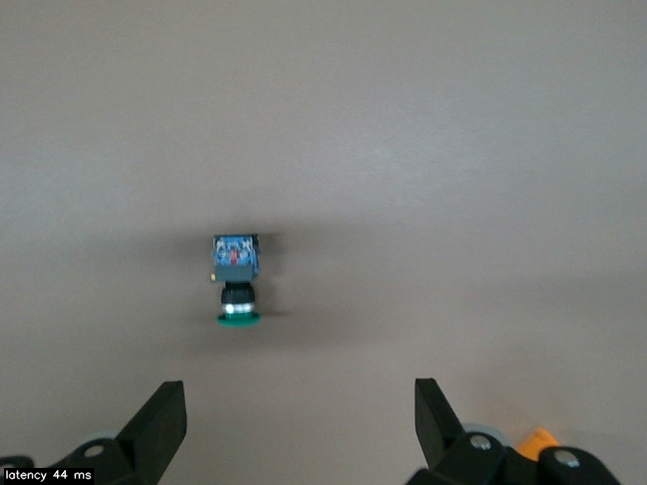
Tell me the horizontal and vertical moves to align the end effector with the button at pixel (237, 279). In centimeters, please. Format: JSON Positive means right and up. {"right_cm": -6.2, "up_cm": 1.1}
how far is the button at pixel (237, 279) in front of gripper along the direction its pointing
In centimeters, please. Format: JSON {"answer_cm": 16.8}
